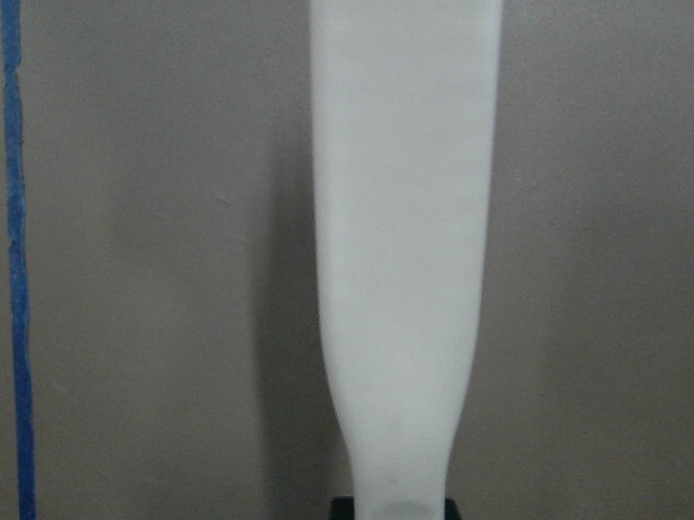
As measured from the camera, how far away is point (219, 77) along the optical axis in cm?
24.8

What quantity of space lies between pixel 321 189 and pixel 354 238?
0.01m

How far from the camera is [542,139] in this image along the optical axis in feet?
0.81

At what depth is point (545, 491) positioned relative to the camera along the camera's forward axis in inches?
10.53

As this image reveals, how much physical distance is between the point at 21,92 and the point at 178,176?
0.09 m

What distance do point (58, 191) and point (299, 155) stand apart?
12.6 cm

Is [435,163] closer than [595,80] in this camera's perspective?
Yes

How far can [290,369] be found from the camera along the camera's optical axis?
0.867 feet

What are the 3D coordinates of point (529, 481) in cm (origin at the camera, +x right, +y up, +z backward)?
(9.7, -11.9, -26.7)

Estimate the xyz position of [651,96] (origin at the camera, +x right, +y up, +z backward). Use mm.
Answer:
(147, 79, -243)

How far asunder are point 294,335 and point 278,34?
0.15 metres

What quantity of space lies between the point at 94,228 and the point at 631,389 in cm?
29.0

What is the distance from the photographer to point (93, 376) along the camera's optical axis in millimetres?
268

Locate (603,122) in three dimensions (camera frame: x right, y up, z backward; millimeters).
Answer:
(125, 66, -245)

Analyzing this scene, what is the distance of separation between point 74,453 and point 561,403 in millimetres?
263

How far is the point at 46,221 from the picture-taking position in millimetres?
259

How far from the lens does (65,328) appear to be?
265 mm

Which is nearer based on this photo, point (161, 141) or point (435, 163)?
point (435, 163)

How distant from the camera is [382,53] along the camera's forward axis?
0.10m

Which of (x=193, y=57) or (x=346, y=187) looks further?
(x=193, y=57)

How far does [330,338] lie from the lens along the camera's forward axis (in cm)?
11.5
